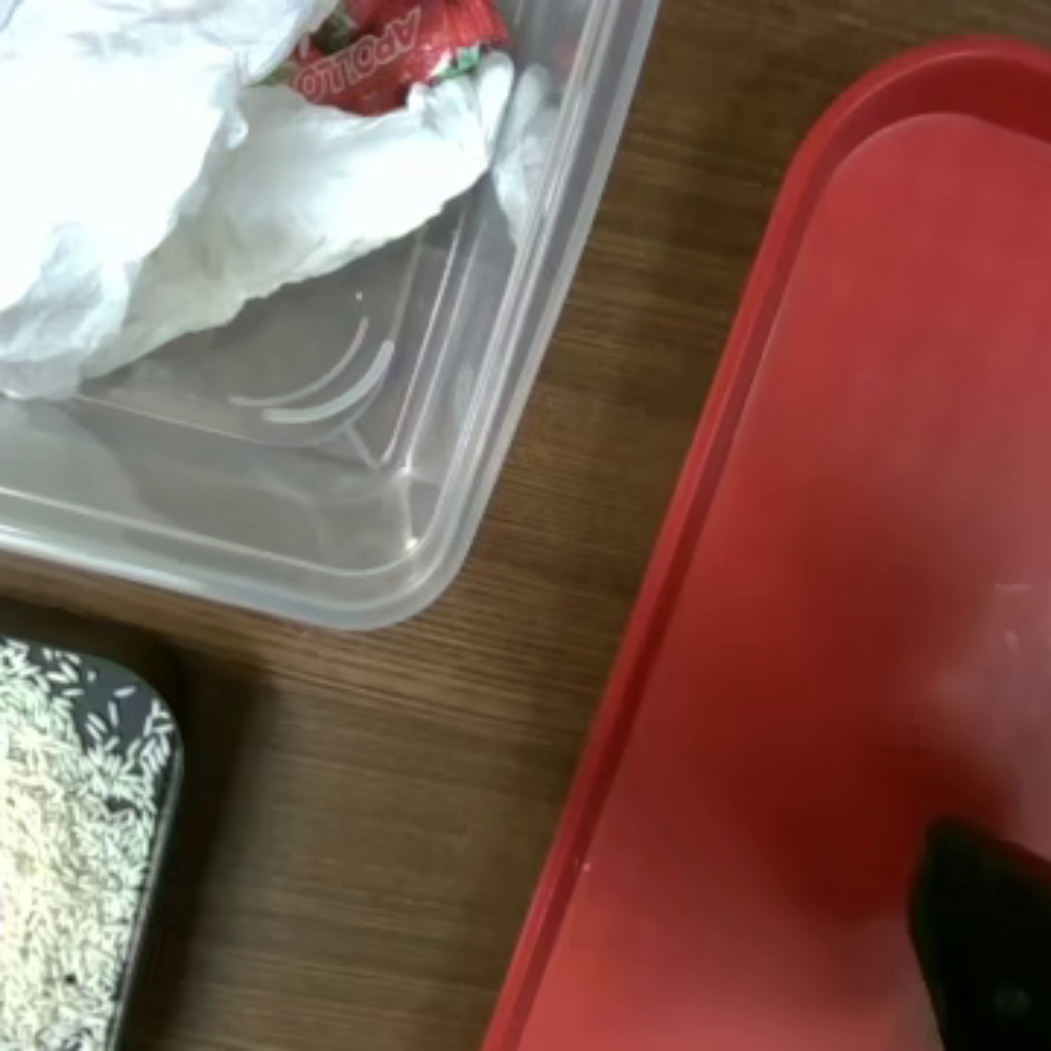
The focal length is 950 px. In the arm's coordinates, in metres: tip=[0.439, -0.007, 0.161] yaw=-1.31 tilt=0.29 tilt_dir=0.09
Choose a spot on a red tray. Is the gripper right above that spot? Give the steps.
Red tray: at (1014, 614)
Spot straight below the gripper: (428, 544)
Offset right in the image ≈ 0.169 m
Offset up in the image ≈ -0.021 m
Image right, in the arm's axes = (cos(yaw), sin(yaw)) = (cos(-1.31), sin(-1.31)) = (0.258, -0.966)
Image up, in the arm's axes = (-sin(yaw), cos(yaw)) = (0.966, 0.258)
Move = offset right × image right + offset up × image up = 0.169 × (0.258, -0.966) + (-0.021) × (0.966, 0.258) = (0.023, -0.169) m
Target = tip + move = (0.439, -0.007) + (0.023, -0.169) = (0.462, -0.176) m
Length of the move = √(0.023² + (-0.169)²) = 0.171 m
Lined up (within 0.02 m)? 0.171 ≥ 0.02, so no
